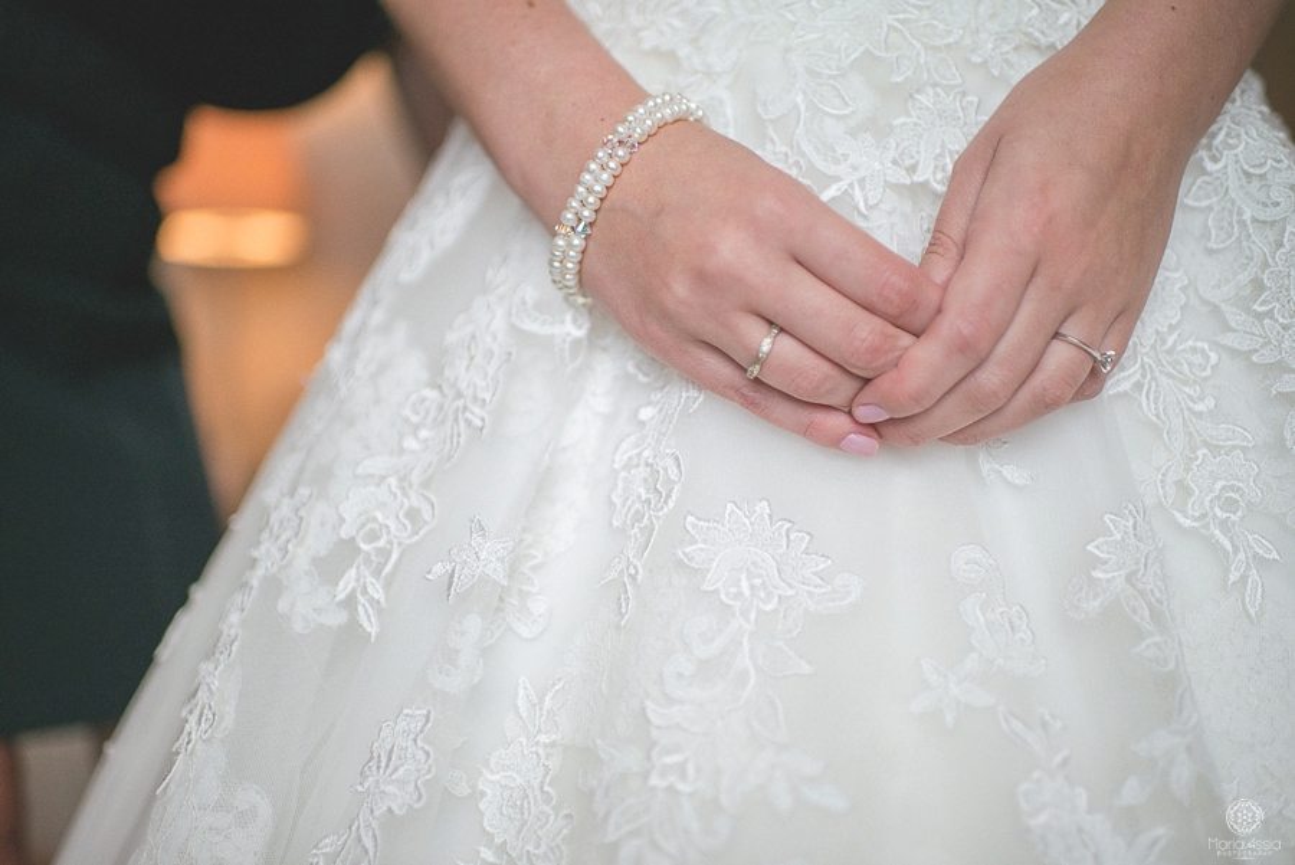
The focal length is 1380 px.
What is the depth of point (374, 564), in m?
0.39
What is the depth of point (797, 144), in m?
0.38
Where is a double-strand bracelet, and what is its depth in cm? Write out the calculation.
Position in the image: (603, 182)
Endpoints: (553, 284), (662, 94)
Apparent size = √((662 − 553)² + (284 − 94)²) = 219 px
Physical size ≈ 6.0 cm
Distance = focal length × physical size ÷ apparent size = 1380 × 6.0 ÷ 219 = 37.8 cm
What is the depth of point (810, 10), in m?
0.39
